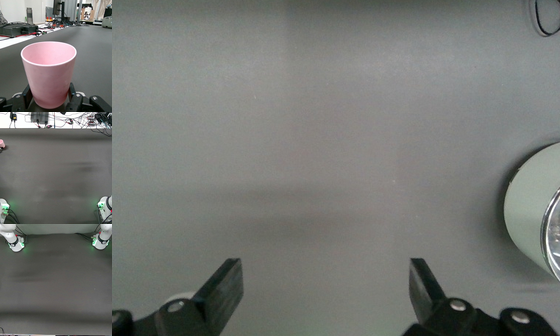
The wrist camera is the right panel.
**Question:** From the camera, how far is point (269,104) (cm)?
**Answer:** about 53.6 centimeters

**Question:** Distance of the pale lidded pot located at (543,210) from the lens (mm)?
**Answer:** about 420 millimeters

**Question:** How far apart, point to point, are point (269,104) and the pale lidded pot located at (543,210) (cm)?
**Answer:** about 48.8 centimeters

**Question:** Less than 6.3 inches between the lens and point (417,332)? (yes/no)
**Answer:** yes

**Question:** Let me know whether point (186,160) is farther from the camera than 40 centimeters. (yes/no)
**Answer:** yes

